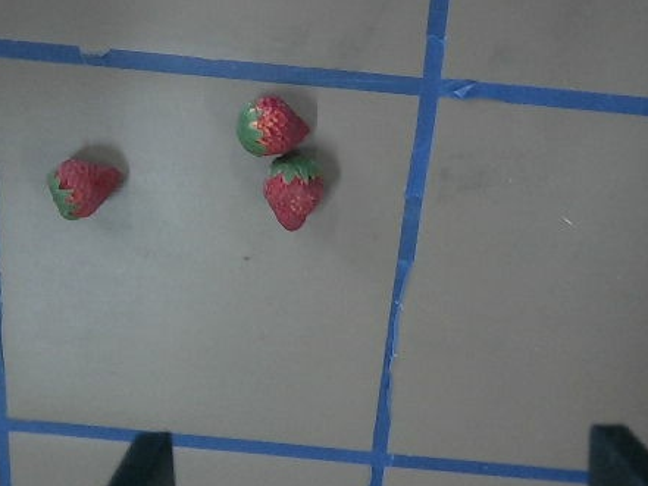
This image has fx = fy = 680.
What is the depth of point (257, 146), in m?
0.350
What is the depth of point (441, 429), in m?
0.430
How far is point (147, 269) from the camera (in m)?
0.403
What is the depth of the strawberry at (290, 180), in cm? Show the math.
True span ~ 3.4 cm
Edges: (279, 157), (307, 215)
Span in the image = sqrt((307 - 279)**2 + (215 - 157)**2) = 64 px
Distance = focal length * true span / span in the image = 680 * 3.4 / 64 = 36.1 cm
